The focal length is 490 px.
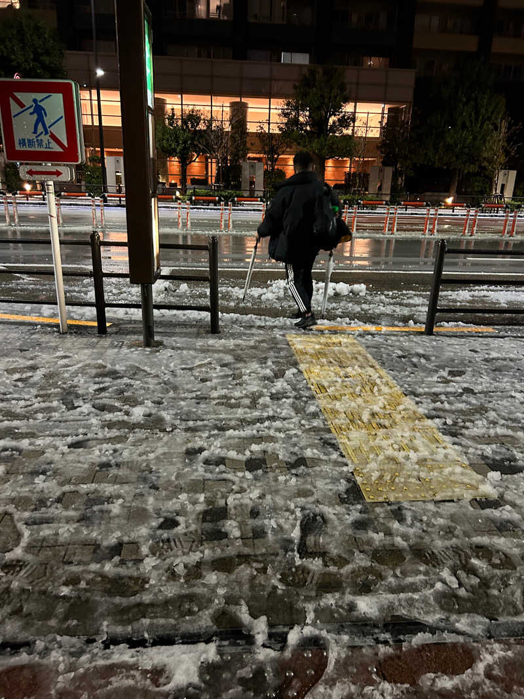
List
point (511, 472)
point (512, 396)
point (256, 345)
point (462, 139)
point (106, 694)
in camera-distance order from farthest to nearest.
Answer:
1. point (462, 139)
2. point (256, 345)
3. point (512, 396)
4. point (511, 472)
5. point (106, 694)

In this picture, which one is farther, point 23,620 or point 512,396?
point 512,396

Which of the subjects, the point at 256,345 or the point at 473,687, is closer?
the point at 473,687

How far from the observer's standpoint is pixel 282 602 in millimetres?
2246

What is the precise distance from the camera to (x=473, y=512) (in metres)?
2.88

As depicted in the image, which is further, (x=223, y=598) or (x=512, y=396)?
(x=512, y=396)

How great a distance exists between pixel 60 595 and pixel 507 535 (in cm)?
234

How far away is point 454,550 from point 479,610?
1.21ft

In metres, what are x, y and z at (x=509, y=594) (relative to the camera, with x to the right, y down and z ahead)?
(1.18, 1.17, 2.32)

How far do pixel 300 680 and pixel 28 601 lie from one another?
127 centimetres

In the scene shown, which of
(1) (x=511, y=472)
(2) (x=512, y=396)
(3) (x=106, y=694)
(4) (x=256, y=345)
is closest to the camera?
(3) (x=106, y=694)

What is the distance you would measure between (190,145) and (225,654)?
41.8 meters

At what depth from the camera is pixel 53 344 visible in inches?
218

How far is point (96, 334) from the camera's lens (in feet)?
19.6

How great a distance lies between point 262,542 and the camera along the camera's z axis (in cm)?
260

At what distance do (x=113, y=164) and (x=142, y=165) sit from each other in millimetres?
34580

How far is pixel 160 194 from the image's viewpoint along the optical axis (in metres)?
32.4

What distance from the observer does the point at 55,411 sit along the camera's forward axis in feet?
13.0

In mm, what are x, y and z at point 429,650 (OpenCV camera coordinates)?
(701, 1260, 2039)

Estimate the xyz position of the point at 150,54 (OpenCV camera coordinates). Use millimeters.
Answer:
(-1126, -2990, 4938)

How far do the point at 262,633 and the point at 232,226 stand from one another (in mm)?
19692

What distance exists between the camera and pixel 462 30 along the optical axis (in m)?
52.3

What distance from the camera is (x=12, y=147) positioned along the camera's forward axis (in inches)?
201
